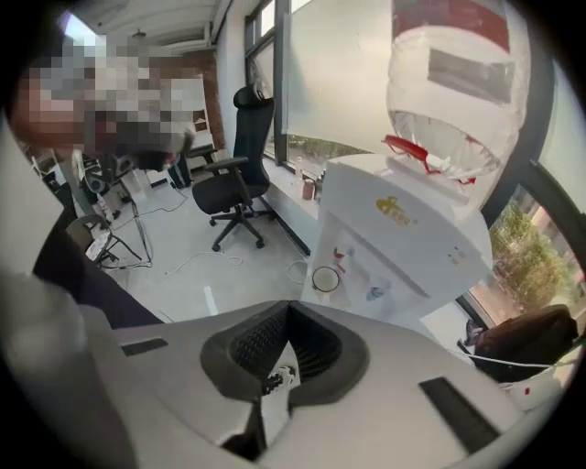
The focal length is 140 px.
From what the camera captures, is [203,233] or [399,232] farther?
[203,233]

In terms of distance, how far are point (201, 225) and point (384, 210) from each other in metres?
1.65

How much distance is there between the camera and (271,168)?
151.4 cm

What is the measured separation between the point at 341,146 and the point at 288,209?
0.65 m

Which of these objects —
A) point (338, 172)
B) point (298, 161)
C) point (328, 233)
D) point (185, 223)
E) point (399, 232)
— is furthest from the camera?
point (185, 223)

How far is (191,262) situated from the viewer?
1039mm

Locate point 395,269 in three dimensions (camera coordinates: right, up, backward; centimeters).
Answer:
(18.7, -6.9, -21.5)

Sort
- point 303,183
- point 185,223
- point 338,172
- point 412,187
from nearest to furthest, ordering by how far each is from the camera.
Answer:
point 412,187
point 338,172
point 303,183
point 185,223

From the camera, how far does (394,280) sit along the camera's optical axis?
22.0 centimetres

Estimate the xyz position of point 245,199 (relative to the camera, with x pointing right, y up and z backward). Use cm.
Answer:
(-31.9, 22.5, -89.0)

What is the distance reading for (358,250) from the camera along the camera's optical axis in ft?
0.95

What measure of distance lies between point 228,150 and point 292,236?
2.69 meters

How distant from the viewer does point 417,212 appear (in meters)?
0.14

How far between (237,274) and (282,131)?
1.54 meters

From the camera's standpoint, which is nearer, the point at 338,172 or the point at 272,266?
the point at 338,172

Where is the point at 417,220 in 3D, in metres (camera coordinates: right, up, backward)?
(0.160, 0.016, -0.141)

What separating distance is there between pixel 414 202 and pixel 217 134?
3641 millimetres

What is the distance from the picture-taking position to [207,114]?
2.02m

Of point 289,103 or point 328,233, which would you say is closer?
point 328,233

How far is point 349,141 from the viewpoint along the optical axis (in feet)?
2.70

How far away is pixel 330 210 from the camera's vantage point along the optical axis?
0.939 feet

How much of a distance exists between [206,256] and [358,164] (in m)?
1.28

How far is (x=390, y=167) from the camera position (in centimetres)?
19.6
